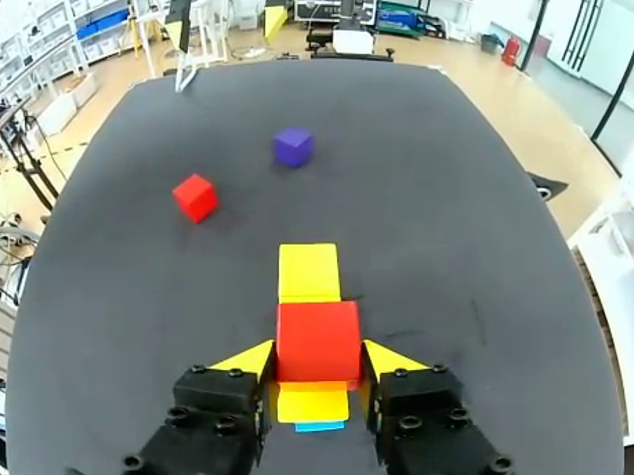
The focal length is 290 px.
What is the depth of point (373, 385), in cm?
8.4
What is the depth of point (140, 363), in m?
0.18
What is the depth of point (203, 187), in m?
0.26
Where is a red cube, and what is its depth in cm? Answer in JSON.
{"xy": [196, 196], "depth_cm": 25.0}
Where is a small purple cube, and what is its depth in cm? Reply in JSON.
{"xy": [294, 144], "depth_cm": 29.8}
